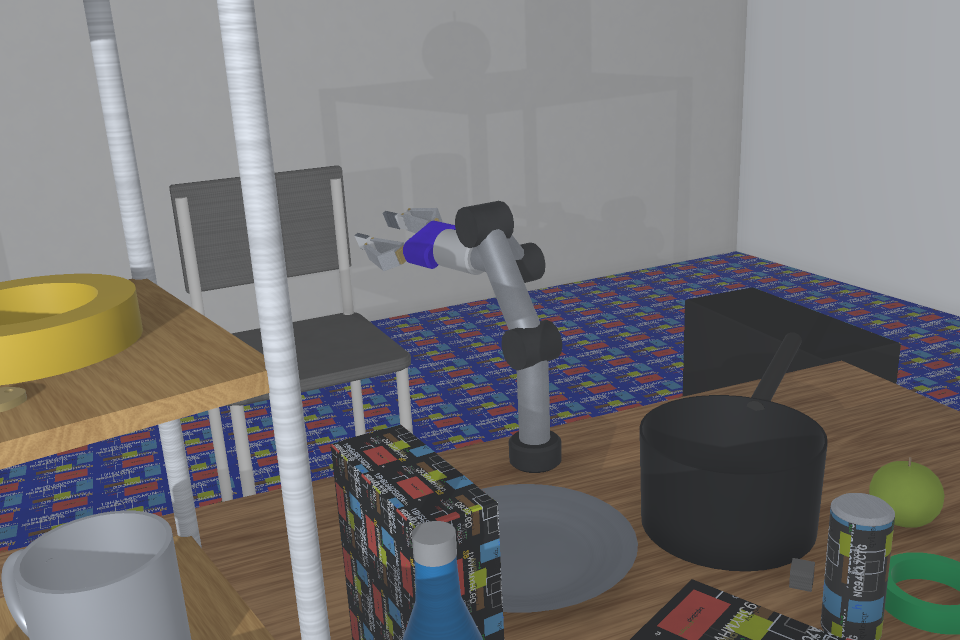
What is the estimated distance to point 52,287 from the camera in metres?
0.511

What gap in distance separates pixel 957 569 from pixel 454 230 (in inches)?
29.68

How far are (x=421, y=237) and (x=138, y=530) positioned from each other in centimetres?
84.9

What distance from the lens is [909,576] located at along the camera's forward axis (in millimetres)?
915

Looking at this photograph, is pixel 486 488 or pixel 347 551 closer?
pixel 347 551

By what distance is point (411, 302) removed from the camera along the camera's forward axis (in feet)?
12.647

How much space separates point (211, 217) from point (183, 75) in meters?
1.281

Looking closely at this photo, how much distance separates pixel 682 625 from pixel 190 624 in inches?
18.59

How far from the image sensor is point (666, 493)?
3.149 ft

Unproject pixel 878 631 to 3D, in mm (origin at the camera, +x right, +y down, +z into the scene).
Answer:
(362, 283, 820)

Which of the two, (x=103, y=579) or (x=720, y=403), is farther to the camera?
(x=720, y=403)

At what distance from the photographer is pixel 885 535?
785 millimetres

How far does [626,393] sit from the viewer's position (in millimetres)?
2953

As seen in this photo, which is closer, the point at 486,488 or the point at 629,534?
the point at 629,534

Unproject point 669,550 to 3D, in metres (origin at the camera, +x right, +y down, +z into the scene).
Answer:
(0.206, 0.250, 0.979)

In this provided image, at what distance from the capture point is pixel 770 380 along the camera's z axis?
3.632 ft

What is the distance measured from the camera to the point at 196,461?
2.635 metres
